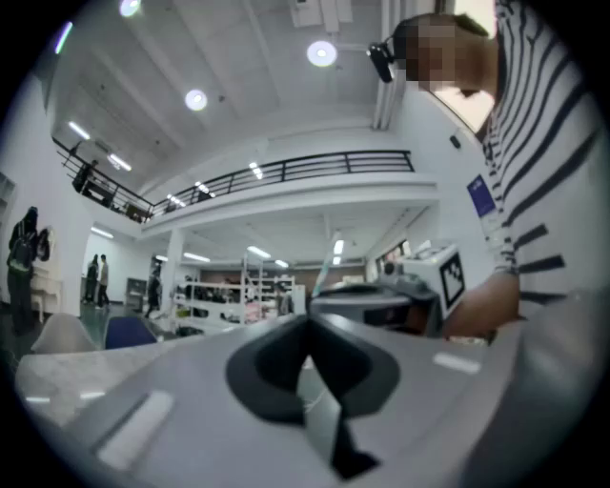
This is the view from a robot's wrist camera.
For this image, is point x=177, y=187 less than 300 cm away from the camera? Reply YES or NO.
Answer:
NO
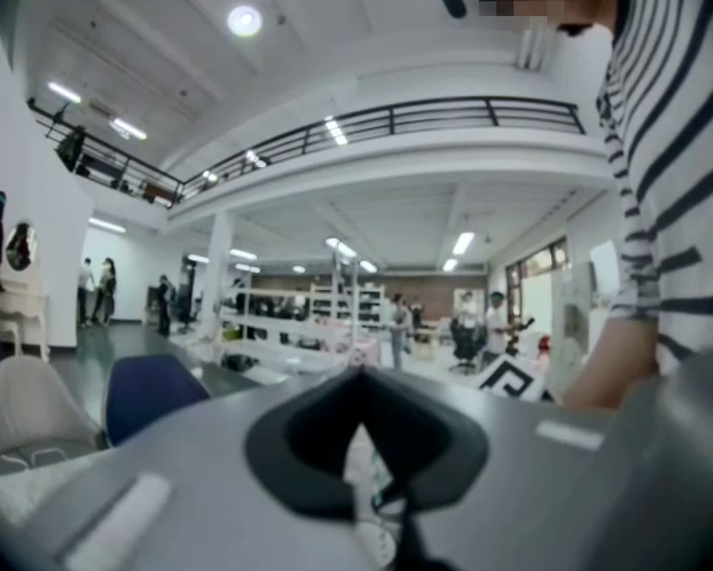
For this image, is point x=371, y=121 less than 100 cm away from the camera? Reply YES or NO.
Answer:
NO
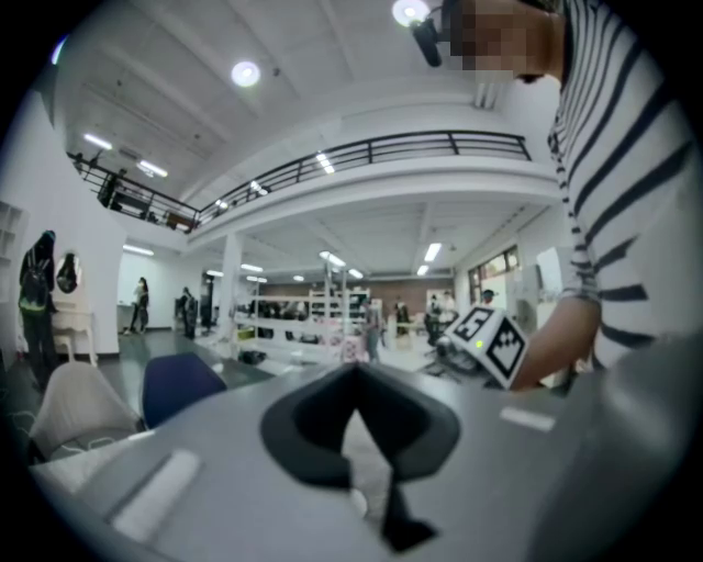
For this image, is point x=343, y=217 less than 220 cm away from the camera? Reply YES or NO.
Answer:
NO
